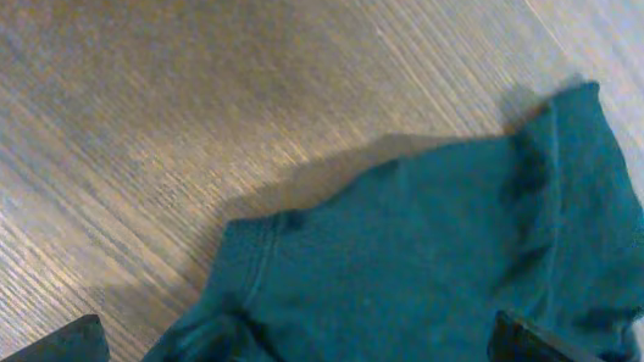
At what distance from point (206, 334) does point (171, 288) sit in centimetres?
2.3

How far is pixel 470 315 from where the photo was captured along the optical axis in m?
0.204

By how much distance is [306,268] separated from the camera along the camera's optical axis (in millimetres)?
174

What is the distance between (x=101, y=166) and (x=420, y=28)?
179 mm

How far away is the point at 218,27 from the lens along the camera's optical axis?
18.3 cm

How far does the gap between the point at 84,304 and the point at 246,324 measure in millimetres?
63

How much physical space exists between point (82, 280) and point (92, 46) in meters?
0.095

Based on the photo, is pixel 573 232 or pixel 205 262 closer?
pixel 205 262

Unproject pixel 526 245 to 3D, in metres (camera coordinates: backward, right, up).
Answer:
(-0.221, 0.112, -0.036)

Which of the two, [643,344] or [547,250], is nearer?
[547,250]

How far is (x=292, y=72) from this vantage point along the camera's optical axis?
0.193m

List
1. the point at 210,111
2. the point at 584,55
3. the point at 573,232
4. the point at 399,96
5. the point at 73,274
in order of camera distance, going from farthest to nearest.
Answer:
1. the point at 584,55
2. the point at 573,232
3. the point at 399,96
4. the point at 210,111
5. the point at 73,274

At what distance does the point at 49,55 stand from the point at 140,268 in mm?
93

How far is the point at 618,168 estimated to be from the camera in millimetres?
253

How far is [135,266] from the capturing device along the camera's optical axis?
15.2 centimetres

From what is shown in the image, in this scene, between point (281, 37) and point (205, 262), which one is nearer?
point (205, 262)

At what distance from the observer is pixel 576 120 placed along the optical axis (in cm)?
25.1

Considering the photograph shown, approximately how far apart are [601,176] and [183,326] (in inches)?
9.90

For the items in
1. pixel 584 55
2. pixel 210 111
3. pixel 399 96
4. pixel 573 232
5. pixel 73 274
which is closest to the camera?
pixel 73 274

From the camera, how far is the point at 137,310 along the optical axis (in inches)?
5.90

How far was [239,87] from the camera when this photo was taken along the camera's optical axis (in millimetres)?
181

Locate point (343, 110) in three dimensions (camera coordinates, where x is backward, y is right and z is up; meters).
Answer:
(-0.199, 0.010, 0.035)

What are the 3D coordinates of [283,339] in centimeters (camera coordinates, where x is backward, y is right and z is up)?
(-16.6, -1.7, -6.8)
